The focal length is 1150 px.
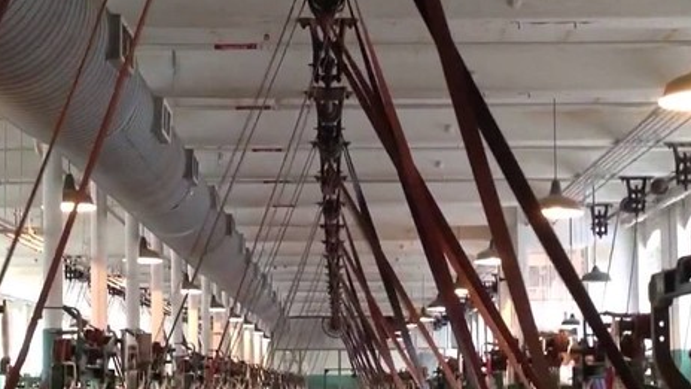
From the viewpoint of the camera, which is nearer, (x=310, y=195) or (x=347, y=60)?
(x=347, y=60)

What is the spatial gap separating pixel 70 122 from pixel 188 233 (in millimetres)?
6095

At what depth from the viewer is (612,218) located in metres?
22.3

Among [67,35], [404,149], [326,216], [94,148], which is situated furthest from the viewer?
[326,216]

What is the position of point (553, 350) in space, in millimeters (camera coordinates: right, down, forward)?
(1854, 1396, 10249)

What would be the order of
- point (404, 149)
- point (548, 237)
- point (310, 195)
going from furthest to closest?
1. point (310, 195)
2. point (404, 149)
3. point (548, 237)

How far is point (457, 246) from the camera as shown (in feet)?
15.1

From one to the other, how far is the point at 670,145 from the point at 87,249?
1475cm

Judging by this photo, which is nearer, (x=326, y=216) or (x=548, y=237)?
(x=548, y=237)

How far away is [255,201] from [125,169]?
10.3 metres

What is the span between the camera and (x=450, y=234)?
4.62 meters

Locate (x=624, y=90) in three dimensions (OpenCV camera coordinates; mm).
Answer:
(3031, -1128, 12621)

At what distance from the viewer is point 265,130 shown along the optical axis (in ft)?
49.4

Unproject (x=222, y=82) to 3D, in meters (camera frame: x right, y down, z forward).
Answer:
(-1.32, -1.20, 12.44)

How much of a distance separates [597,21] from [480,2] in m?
1.17

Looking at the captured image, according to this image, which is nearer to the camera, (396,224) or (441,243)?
(441,243)

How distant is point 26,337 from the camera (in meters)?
2.93

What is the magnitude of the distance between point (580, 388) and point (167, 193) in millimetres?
4641

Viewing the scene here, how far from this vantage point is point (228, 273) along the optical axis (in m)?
19.9

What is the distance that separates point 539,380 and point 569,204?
960cm

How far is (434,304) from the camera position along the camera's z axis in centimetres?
2424

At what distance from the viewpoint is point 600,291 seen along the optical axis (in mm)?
22975

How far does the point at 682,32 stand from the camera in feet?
38.7
